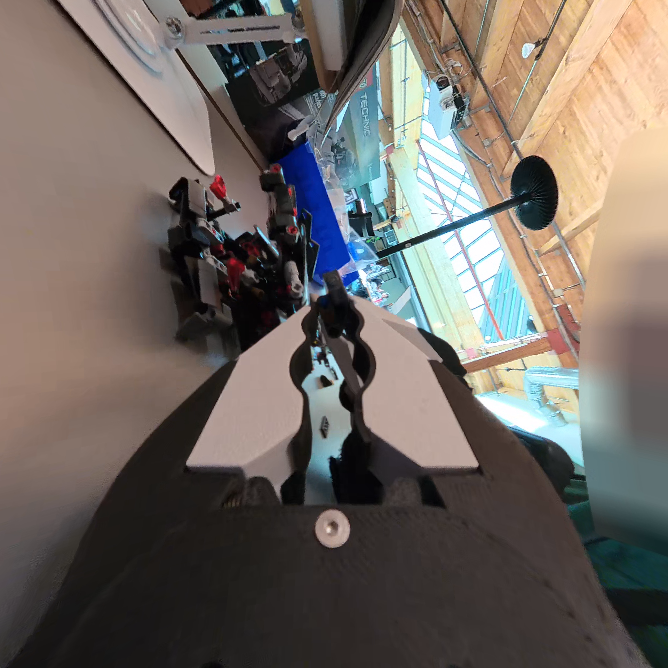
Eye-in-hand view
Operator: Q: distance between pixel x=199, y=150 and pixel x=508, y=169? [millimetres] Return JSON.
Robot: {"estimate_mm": 5037}
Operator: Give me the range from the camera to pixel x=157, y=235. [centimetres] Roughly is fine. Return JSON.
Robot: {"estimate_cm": 19}
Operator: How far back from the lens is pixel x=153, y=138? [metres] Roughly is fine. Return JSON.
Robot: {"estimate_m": 0.22}
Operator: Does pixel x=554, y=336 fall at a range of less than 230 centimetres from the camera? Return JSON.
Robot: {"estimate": false}
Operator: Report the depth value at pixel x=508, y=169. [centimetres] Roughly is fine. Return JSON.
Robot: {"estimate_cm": 400}
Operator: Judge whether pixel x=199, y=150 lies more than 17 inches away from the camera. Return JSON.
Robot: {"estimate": false}
